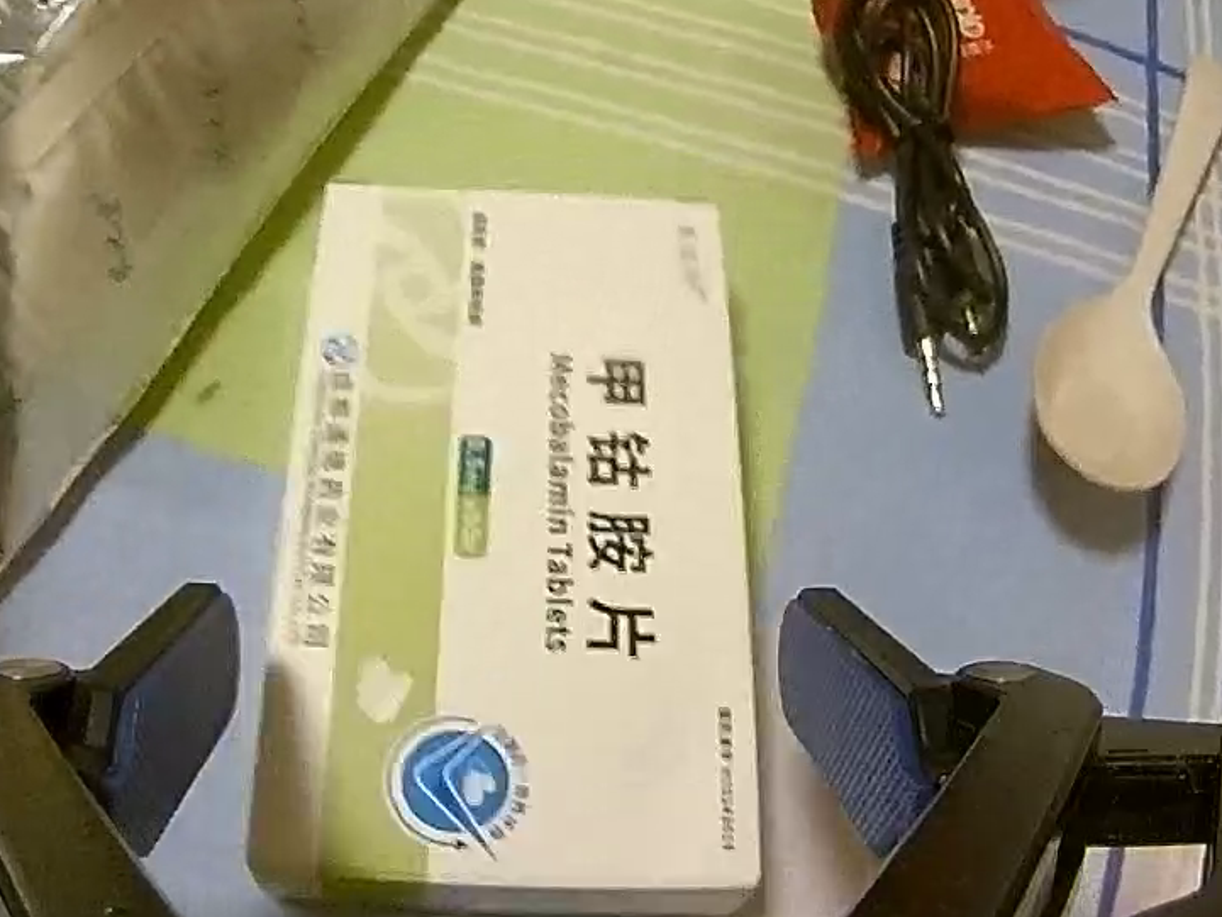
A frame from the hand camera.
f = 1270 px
Q1. Setting something down next to the silver foil pouch but not between the red packet at (x=1012, y=41) and the silver foil pouch, which side of the silver foil pouch should it go, left or right?
A1. left

Q2. Is the silver foil pouch closer to the left or right edge of the photo?
A2. left

Q3. To slide the red packet at (x=1012, y=41) away from the centre of the photo, which side of it should you push on, right or left?
A3. left

